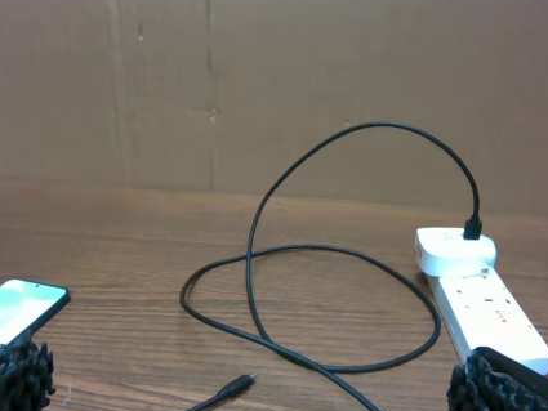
### Using the camera's axis convention (x forward, y right, z up), give the vector in centimetres that goes from the gripper's fingertips to the phone.
(28.9, -22.2, -4.9)

### Express the power strip's location in a fingertip-centered frame whose axes match the camera (x forward, y right, z up). Units: centimetres.
(24.9, 18.5, -5.2)

